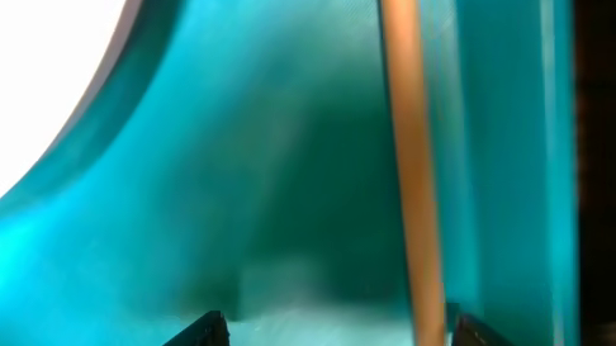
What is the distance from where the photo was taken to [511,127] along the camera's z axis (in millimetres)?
84

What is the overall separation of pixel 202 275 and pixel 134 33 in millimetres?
60

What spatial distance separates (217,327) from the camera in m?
0.089

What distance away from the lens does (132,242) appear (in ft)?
0.351

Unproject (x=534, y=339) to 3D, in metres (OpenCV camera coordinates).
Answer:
(0.051, 0.038, 0.088)

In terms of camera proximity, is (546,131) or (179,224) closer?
(546,131)

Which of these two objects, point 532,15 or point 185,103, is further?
point 185,103

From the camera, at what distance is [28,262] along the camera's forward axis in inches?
4.40

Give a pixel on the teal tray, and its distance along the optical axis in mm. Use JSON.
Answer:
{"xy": [254, 212], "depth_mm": 101}

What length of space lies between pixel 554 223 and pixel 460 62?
40 mm

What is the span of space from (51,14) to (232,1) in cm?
3.6

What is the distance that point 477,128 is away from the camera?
90 mm

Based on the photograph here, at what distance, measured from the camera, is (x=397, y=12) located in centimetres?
8.8

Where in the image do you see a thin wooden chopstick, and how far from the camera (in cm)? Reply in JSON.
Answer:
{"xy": [406, 148], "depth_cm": 9.3}

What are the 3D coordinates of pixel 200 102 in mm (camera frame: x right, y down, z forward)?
(-25, -16, 98)

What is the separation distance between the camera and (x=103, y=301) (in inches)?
4.37

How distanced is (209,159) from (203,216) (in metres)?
0.014

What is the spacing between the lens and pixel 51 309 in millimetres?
113
